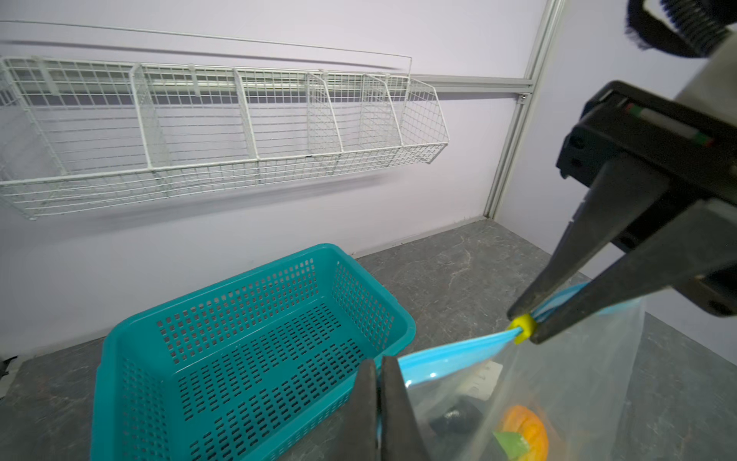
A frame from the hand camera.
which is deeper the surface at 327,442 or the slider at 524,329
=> The surface at 327,442
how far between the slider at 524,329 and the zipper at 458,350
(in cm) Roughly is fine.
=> Roughly 4cm
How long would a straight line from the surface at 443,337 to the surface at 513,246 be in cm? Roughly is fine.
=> Roughly 41cm
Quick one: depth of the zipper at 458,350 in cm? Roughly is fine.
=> Roughly 11cm
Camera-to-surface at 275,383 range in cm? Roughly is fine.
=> Roughly 40cm
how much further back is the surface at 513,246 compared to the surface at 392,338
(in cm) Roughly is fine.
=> Roughly 35cm
